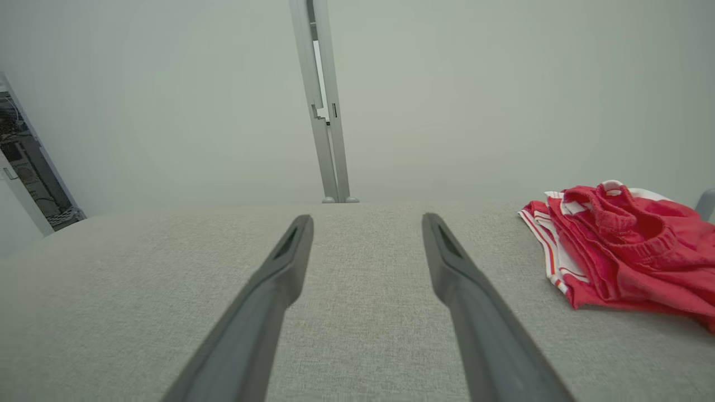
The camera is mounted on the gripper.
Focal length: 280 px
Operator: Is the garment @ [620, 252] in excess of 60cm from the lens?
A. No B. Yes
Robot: A
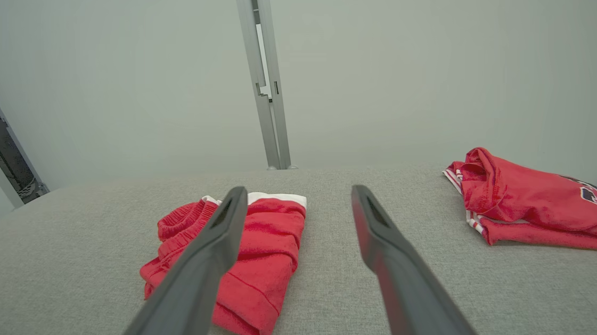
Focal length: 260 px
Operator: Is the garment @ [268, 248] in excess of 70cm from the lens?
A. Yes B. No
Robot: B
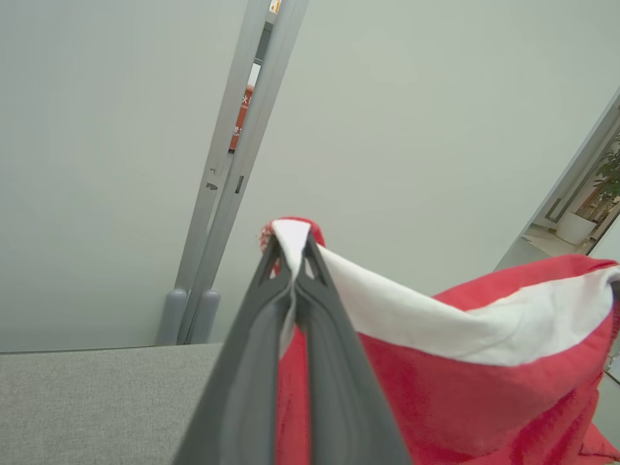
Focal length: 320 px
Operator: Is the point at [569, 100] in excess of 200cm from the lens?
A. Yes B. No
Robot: B
